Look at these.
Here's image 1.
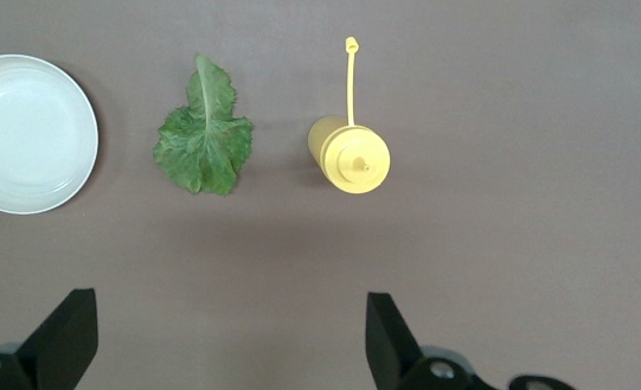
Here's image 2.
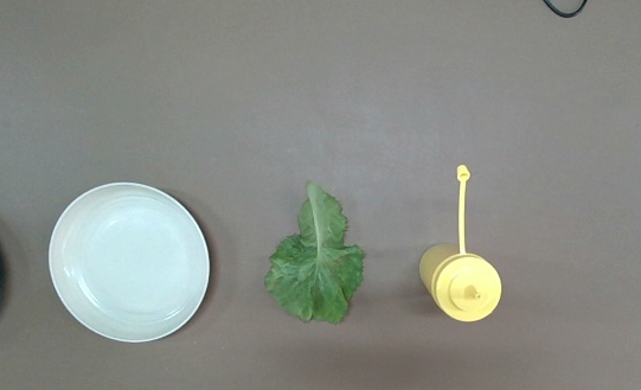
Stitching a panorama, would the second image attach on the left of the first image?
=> yes
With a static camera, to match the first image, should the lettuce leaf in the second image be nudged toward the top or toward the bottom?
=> toward the top
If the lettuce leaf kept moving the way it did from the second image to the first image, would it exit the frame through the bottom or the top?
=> the top
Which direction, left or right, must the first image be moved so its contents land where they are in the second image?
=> right
